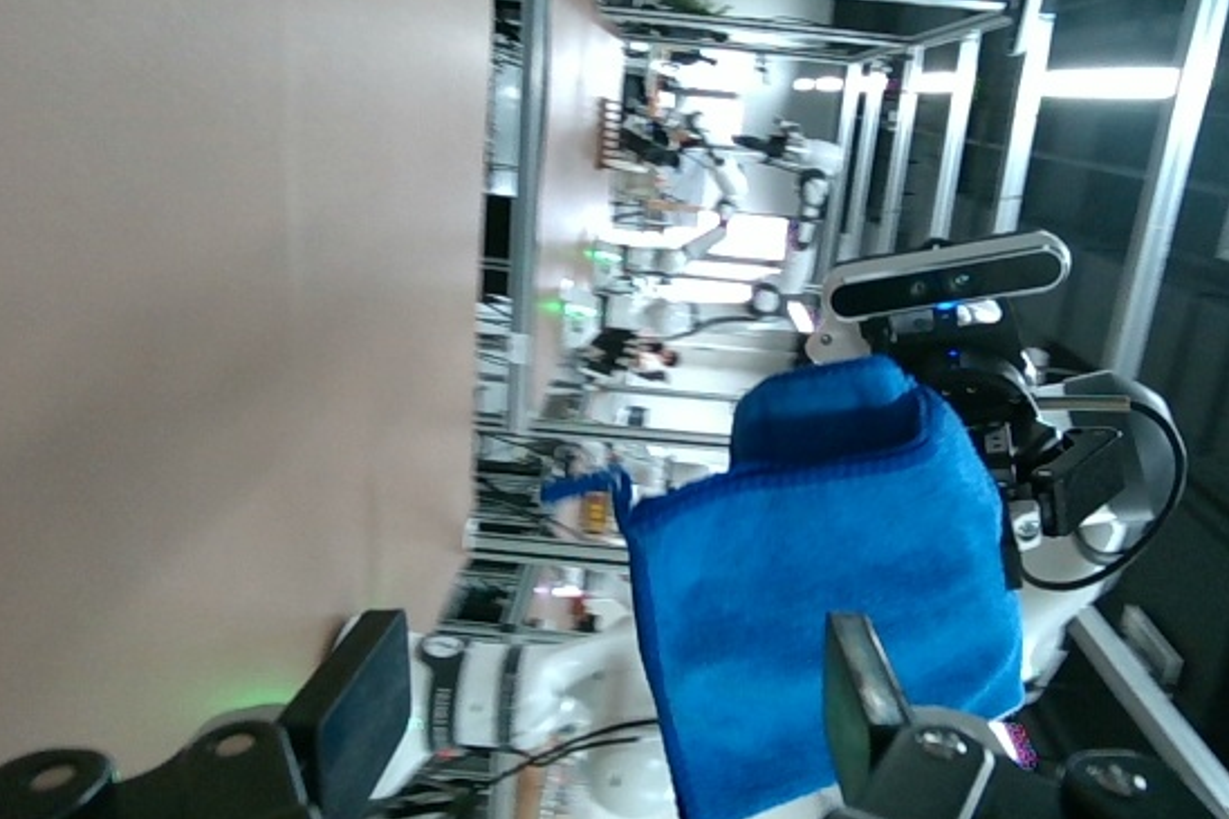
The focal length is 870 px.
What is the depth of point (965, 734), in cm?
11.1
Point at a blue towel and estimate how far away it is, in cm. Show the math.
Location: (855, 501)
Endpoints: (640, 628), (998, 543)
Size in the image = √((998 − 640)² + (628 − 543)²) = 368 px
Physical size ≈ 10.4 cm
Distance from the camera = focal length × physical size / size in the image = 870 × 10.4 / 368 = 24.6 cm
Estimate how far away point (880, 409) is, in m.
0.25
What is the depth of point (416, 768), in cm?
101.6
